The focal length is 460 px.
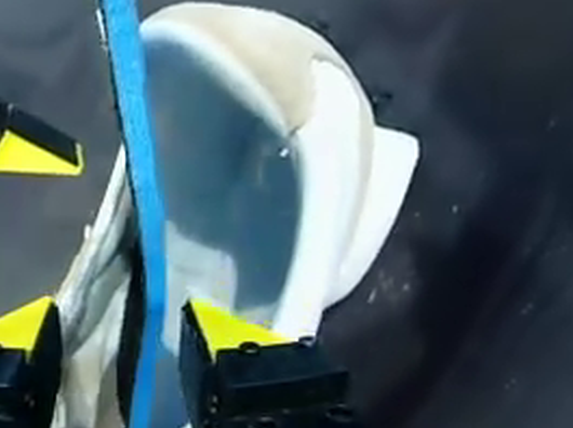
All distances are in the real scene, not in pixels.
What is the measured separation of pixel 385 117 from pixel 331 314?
9.0 cm

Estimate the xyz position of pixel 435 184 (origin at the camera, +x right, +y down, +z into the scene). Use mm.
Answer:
(67, -10, 196)

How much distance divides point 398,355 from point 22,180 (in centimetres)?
26.5

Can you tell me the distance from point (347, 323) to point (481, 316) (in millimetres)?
61

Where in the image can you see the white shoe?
(299, 141)

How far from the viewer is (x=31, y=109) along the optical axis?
28.6 centimetres

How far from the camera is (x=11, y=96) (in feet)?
0.968

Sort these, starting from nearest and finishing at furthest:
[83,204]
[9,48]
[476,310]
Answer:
[476,310], [83,204], [9,48]

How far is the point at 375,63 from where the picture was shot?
207 mm

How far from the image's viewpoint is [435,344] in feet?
0.622

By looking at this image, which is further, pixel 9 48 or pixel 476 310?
pixel 9 48

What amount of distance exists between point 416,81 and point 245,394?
16.6cm

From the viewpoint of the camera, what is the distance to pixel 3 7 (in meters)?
0.316

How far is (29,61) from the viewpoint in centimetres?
29.2

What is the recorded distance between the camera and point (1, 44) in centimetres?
30.9

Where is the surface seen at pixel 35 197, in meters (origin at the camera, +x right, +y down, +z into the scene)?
(-0.167, -0.007, 0.275)

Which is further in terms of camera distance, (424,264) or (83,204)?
(83,204)

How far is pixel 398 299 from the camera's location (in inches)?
7.76
